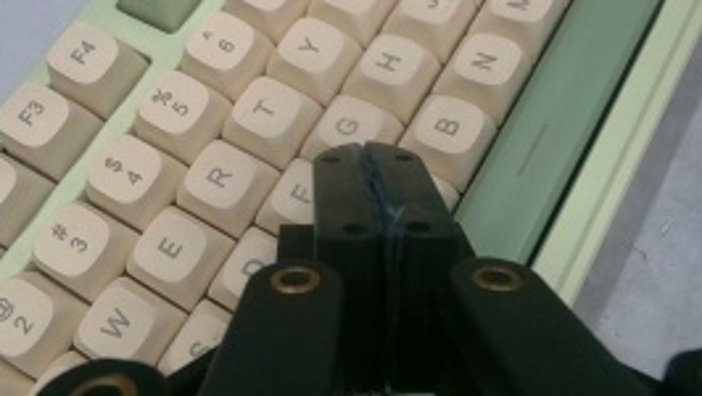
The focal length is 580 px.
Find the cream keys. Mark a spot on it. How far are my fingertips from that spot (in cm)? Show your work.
Where the fingertips would meet: pixel (358, 205), depth ≈ 10.8 cm
Cream keys: pixel (223, 178), depth ≈ 12.5 cm
Ahead = object depth - fingertip depth = 12.5 - 10.8 = 1.7 cm
Right of the fingertips ≈ -2.9 cm
Down from the fingertips ≈ -0.7 cm
Straight-line distance = √(ahead² + right² + down²) = √(1.7² + (-2.9)² + (-0.7)²) = 3.4 cm
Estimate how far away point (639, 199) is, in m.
0.14
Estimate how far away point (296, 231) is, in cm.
9.9
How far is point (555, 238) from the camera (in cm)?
11.9
